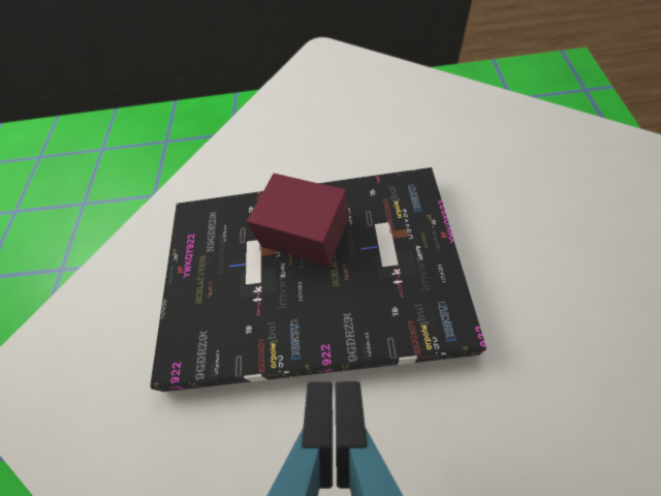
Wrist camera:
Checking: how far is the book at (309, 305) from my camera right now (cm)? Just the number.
20.2
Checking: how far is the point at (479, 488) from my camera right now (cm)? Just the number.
16.6
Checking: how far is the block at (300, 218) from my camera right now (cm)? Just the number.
19.5
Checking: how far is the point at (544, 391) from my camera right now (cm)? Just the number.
18.2
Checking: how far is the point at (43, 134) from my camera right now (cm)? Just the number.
32.4
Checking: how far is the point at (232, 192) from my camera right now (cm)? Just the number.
26.6
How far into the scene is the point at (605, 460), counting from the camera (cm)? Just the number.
16.6
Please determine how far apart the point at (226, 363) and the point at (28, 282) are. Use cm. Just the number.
17.1
